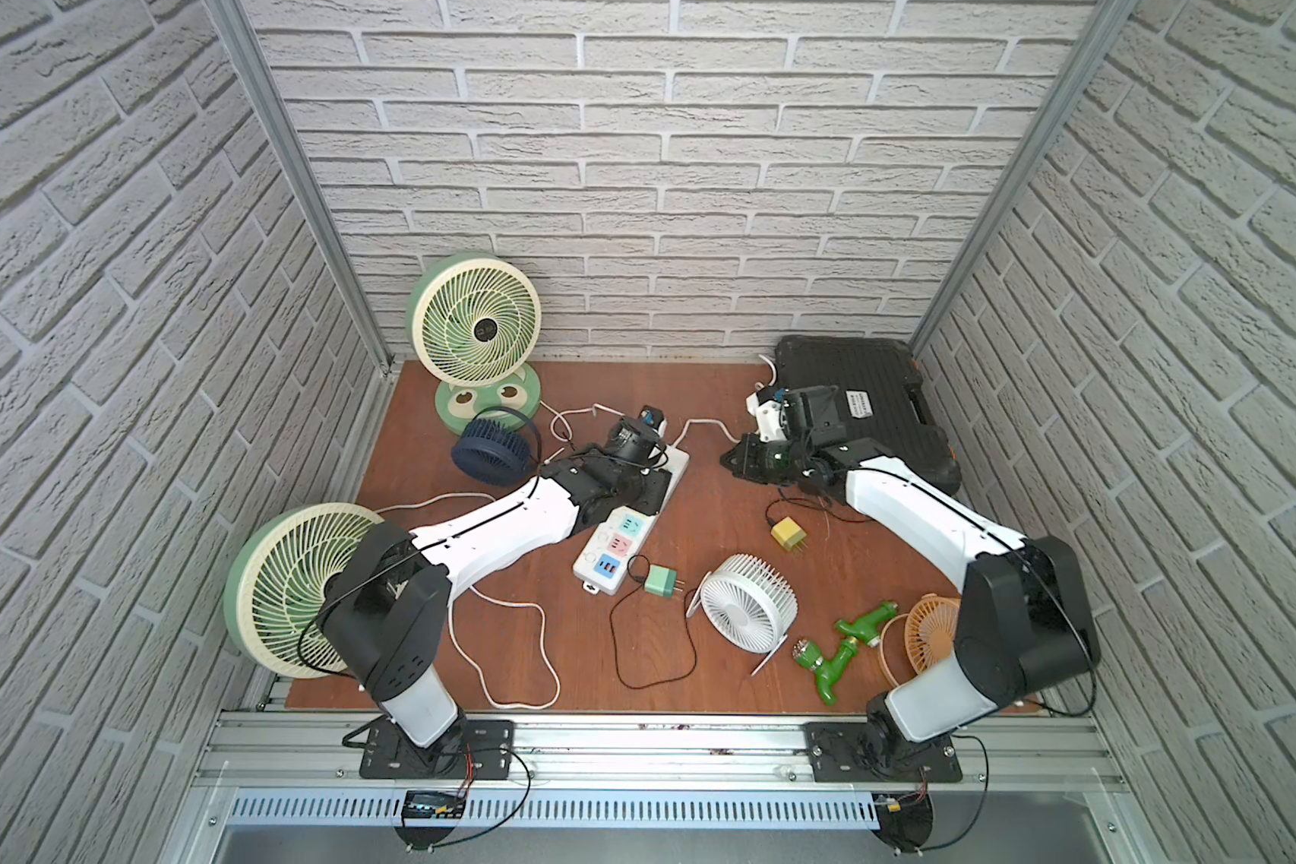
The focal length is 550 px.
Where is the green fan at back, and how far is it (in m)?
(475, 318), 0.930 m
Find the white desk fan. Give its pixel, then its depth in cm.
(747, 603), 76.7 cm
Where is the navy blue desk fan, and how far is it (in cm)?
(490, 450), 92.9 cm
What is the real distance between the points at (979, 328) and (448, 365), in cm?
97.5
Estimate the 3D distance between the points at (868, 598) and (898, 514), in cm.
40.4
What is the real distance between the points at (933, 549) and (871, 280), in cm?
73.2
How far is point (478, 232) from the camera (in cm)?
101.7
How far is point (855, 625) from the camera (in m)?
0.856
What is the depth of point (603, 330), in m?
1.203
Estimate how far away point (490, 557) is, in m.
0.515
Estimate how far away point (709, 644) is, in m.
0.848
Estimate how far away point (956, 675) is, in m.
0.539
